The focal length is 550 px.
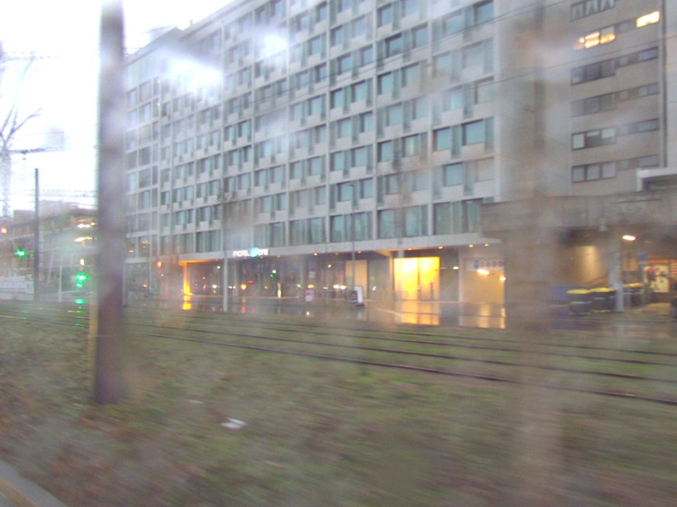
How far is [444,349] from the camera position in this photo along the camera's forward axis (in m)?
11.1

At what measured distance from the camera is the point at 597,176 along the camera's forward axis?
44.5 m

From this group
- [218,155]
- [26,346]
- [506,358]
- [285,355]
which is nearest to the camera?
[506,358]

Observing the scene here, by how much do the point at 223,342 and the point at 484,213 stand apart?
2621 centimetres

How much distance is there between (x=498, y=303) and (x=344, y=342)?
119ft

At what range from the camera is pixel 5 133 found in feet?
33.5

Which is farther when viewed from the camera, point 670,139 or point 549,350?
point 670,139

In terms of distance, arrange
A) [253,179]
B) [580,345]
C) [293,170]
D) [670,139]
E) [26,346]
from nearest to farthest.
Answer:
[580,345] → [26,346] → [670,139] → [293,170] → [253,179]

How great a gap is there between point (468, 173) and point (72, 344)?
32029 millimetres

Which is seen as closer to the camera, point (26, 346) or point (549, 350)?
point (549, 350)

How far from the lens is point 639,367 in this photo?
8.33 metres

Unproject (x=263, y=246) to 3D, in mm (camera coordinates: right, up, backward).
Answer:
(-7572, 670, -56820)

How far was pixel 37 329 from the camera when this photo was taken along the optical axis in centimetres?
1631

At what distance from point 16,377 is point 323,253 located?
42210 millimetres

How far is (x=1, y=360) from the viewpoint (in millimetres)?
10039

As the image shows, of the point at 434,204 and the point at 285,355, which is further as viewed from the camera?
the point at 434,204

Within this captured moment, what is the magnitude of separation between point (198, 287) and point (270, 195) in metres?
19.8

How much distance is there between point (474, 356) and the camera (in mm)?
9649

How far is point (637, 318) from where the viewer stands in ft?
83.5

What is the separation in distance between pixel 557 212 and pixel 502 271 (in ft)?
29.8

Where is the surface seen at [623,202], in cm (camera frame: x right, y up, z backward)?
(1648, 286, -3065)

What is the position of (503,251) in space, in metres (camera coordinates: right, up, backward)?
(12.25, 0.13, -39.81)

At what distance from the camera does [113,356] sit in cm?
1066
